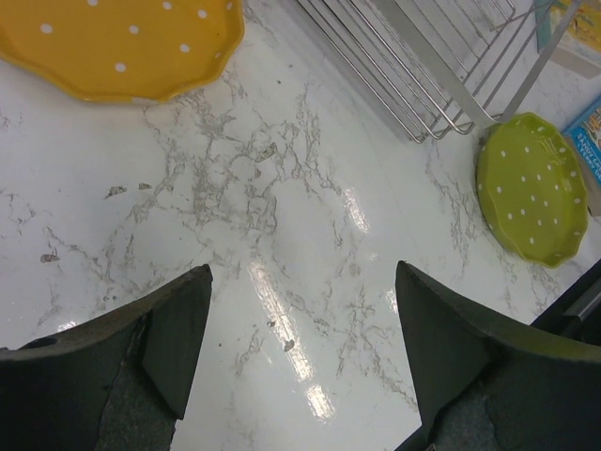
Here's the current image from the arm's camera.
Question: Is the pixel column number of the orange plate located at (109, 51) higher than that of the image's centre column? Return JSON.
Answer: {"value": "no"}

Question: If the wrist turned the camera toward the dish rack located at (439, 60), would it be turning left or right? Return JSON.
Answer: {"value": "right"}

